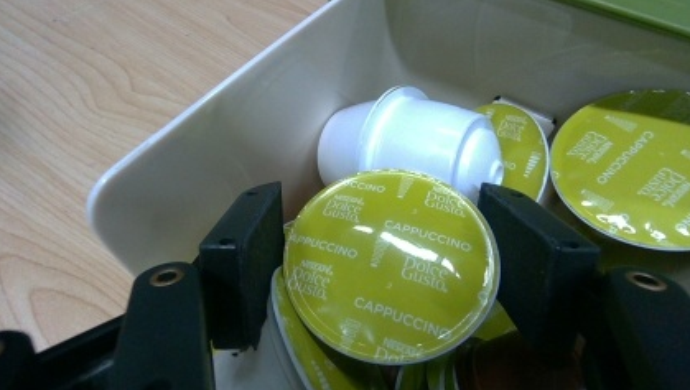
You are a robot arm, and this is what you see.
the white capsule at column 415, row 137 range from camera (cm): 10.8
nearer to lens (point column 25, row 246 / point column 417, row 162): point column 417, row 162
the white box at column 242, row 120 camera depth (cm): 9.6
